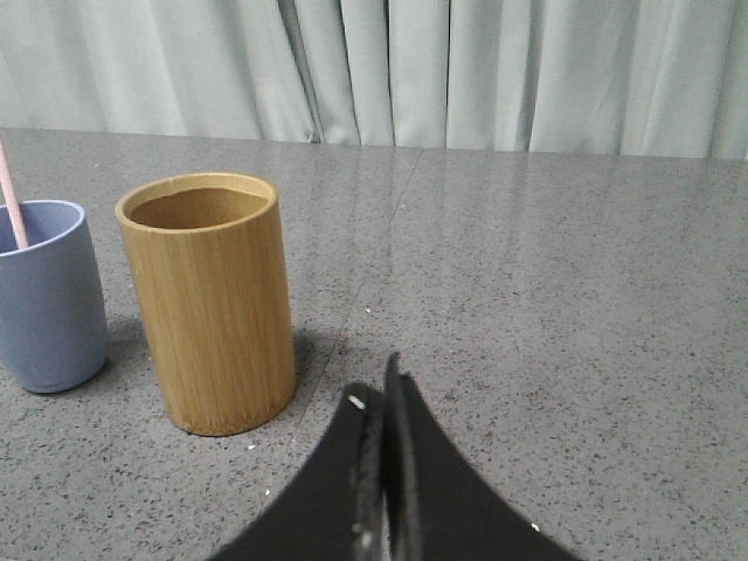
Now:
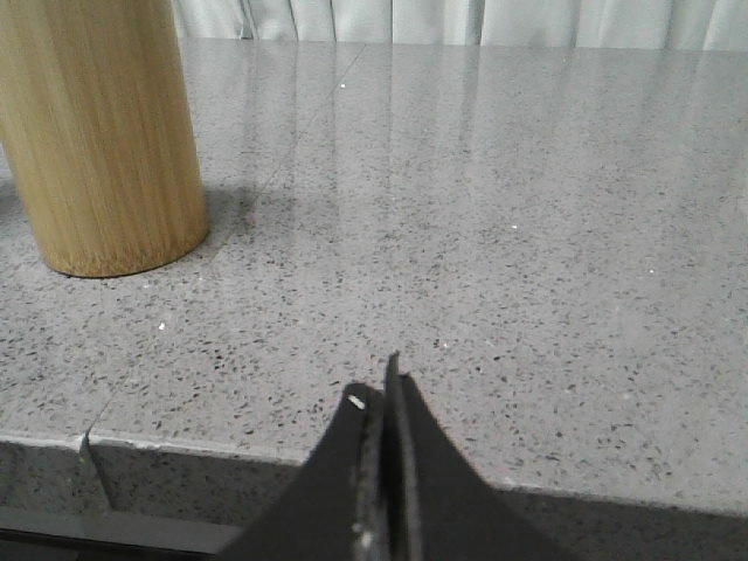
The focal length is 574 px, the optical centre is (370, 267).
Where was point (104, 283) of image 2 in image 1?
[218, 442]
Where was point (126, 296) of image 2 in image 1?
[237, 457]
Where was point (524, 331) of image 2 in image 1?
[564, 513]
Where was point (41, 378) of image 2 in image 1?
[179, 542]
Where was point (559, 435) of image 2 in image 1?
out of view
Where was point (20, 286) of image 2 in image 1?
[152, 443]
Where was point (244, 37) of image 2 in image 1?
[313, 141]
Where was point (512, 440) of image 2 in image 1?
out of view
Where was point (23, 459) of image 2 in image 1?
out of view
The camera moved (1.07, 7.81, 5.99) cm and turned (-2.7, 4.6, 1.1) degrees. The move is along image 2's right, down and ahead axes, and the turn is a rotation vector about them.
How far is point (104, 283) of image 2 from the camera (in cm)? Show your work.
Match in image 1: (218, 442)
Lens distortion: small
With the camera's turn undone = (218, 442) rotated by (2.7, -4.6, -1.1) degrees = (173, 420)
Shift in y = 420 − 283 = 137 px
Pixels from centre = 420 − 267 = 153 px
Depth = (focal length × move down − pixels from centre × move ahead) / shift = (574 × 7.81 − 153 × 5.99) / 137 = (4482.94 − 916.47) / 137 = 3566.47 / 137 = 26.0 cm
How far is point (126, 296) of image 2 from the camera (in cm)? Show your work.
Match in image 1: (237, 457)
Lens distortion: small
With the camera's turn undone = (237, 457) rotated by (2.7, -4.6, -1.1) degrees = (193, 434)
Shift in y = 434 − 296 = 138 px
Pixels from centre = 434 − 267 = 167 px
Depth = (focal length × move down − pixels from centre × move ahead) / shift = (574 × 7.81 − 167 × 5.99) / 138 = (4482.94 − 1000.33) / 138 = 3482.61 / 138 = 25.2 cm
